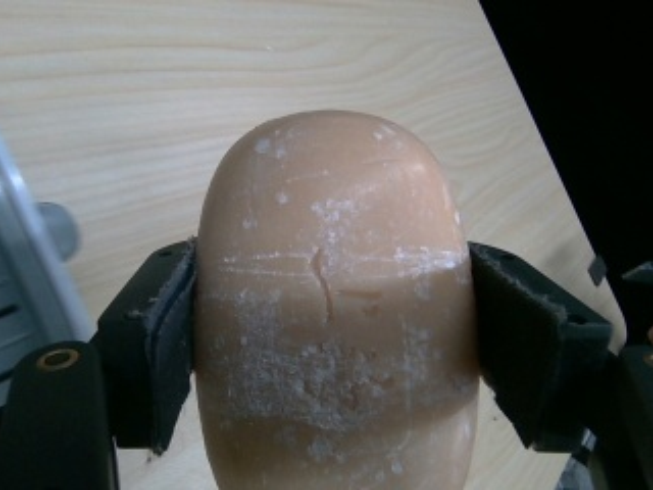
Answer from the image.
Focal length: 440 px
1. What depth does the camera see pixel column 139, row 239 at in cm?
Somewhere near 18.8cm.
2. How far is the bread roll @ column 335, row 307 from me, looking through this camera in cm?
Around 7.6cm.
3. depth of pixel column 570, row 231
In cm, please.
Around 51.1cm.
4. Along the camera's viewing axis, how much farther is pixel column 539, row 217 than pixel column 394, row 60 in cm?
The gap is 9.7cm.
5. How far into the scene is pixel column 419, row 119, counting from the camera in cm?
The camera is 37.3cm from pixel column 419, row 119.
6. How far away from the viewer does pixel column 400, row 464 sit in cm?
7.6cm.
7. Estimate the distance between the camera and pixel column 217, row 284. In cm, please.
It's about 7.8cm away.
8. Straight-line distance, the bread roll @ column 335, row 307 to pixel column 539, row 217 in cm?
About 45.2cm.
